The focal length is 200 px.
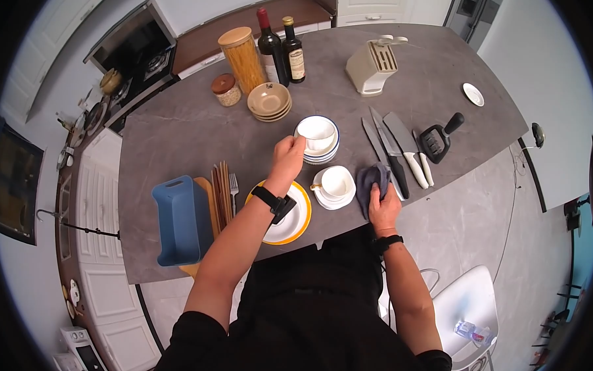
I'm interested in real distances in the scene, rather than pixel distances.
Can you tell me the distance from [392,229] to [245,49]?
2.084 ft

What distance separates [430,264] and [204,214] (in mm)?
1520

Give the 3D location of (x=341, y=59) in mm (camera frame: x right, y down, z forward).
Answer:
(184, -522, 704)

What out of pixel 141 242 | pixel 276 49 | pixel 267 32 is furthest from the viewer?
pixel 141 242

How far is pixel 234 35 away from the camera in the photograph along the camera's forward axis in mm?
427

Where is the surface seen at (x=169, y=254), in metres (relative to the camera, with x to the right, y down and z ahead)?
(-0.381, 0.209, 0.495)

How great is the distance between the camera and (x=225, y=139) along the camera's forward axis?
64.4cm

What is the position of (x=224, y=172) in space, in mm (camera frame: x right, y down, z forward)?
(-226, -38, 604)

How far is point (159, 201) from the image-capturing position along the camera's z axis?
0.511m

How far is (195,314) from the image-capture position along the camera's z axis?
0.232m

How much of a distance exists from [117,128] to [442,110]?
81.85 inches

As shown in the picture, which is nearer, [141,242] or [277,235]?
[277,235]

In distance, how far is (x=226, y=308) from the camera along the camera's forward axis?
0.932 ft

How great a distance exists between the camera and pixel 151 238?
1.902 feet

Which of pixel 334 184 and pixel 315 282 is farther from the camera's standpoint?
pixel 334 184

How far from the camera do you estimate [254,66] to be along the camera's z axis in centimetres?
53.7

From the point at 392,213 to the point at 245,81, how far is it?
0.590 metres

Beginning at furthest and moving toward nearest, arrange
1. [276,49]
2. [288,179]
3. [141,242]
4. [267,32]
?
[141,242] → [276,49] → [267,32] → [288,179]

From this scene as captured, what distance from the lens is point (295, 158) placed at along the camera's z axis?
1.315ft

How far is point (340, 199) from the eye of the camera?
0.499m

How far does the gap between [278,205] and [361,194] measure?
25.2cm

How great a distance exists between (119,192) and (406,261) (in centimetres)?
109.4

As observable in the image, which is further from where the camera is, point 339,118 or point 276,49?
point 339,118
